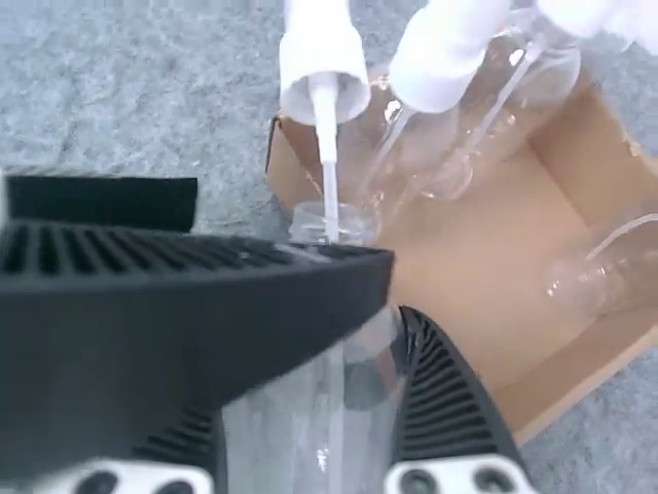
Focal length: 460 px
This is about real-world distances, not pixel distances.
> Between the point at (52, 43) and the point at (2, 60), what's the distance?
That's roughly 2.5cm.
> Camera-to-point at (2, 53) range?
About 23.0cm from the camera.
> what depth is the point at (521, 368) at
It's 22.3cm away.
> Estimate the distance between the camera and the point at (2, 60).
22.9cm from the camera.
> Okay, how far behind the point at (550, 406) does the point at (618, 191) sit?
7.2cm behind.
